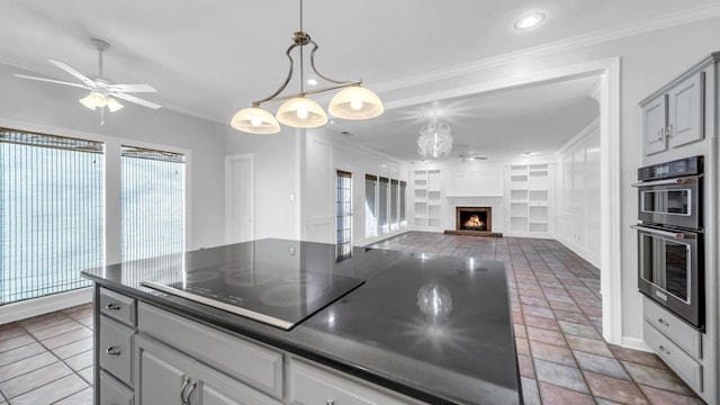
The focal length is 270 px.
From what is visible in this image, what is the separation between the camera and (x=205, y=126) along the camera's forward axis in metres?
4.73

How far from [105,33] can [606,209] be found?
4.56 metres

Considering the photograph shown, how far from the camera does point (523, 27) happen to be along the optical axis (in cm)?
227

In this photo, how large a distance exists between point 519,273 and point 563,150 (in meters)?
4.44

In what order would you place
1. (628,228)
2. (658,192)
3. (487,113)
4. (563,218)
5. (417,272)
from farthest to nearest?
(563,218) → (487,113) → (628,228) → (658,192) → (417,272)

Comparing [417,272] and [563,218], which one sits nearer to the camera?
[417,272]

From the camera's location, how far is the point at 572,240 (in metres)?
6.32

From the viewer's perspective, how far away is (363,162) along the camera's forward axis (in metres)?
6.80

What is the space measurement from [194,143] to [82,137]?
1.37 metres

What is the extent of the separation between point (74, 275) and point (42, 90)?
2.14 m

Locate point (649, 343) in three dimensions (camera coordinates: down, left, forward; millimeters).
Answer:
(1065, -2185, 2074)

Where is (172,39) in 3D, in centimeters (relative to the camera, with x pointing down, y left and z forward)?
(-148, 170, 250)

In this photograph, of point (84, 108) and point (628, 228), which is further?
point (84, 108)

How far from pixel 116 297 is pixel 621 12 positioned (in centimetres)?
377

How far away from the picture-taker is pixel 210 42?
8.34 ft

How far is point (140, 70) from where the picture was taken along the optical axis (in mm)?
3070

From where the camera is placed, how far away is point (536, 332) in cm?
255

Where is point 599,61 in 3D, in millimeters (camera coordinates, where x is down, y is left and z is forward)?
(-1207, -2044, 2352)

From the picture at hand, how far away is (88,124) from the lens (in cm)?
340

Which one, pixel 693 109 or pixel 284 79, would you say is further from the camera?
pixel 284 79

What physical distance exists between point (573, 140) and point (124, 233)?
8.37 meters

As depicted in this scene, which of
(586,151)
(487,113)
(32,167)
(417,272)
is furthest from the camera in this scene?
(586,151)

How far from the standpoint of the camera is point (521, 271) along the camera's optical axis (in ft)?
15.0
